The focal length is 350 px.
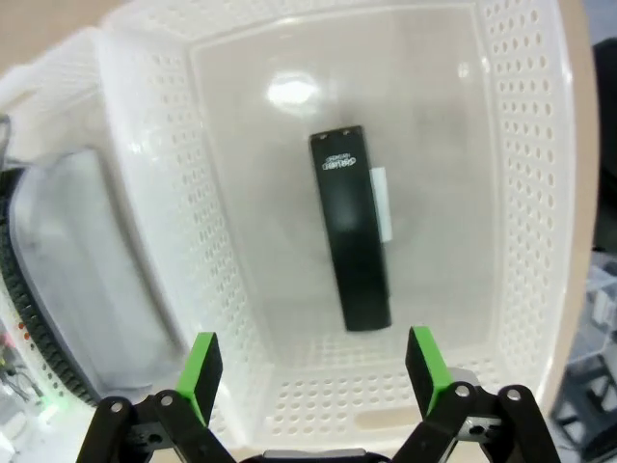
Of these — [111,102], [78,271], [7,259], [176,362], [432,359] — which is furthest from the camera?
[176,362]

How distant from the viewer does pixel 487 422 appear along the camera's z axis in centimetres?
8.7

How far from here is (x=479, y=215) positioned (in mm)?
215

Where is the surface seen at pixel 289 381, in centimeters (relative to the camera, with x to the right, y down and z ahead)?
(-1.7, 11.8, 27.0)

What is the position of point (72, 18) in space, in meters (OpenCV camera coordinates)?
(-0.184, -0.170, 0.187)

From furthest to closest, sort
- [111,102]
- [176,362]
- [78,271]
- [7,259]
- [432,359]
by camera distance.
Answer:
[176,362] > [78,271] > [7,259] > [111,102] > [432,359]

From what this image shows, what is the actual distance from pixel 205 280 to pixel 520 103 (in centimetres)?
20.7

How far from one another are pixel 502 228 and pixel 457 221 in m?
0.034

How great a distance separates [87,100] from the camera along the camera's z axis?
209mm

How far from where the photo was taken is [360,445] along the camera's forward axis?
0.206 metres

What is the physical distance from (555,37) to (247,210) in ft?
0.681

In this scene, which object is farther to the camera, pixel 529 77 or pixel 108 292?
pixel 108 292

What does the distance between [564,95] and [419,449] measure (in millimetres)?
154

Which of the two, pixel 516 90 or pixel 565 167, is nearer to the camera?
pixel 565 167

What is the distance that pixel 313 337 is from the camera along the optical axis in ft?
0.863

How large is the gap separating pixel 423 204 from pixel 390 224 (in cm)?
2.5

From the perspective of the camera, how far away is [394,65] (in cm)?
18.7

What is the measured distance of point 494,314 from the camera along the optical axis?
0.239 metres

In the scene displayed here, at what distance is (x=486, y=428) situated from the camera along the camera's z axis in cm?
8.7

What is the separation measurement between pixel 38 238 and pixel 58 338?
68 mm

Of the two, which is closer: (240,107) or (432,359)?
(432,359)

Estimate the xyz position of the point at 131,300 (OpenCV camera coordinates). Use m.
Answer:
(-0.143, 0.050, 0.252)

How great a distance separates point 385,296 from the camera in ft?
0.624
